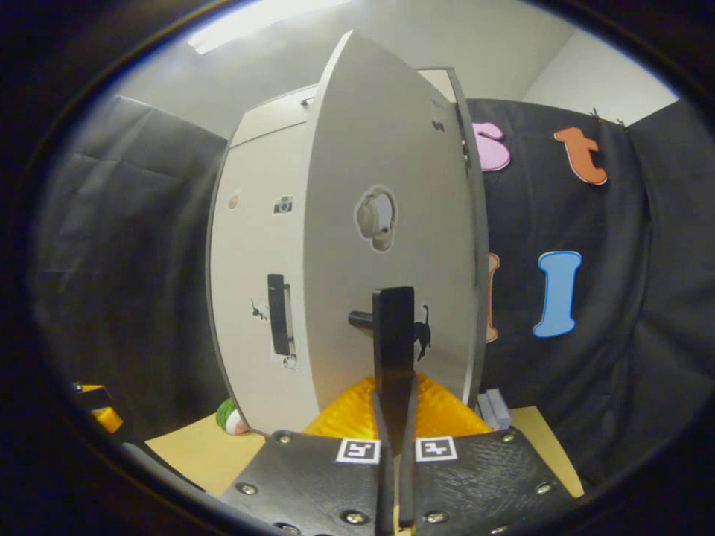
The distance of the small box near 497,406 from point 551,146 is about 34 inches.
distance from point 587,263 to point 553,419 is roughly 27 inches
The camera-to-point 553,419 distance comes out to 19 inches.
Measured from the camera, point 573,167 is 17 inches away.
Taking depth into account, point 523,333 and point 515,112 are 34 inches apart.
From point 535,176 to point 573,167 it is 6 inches.
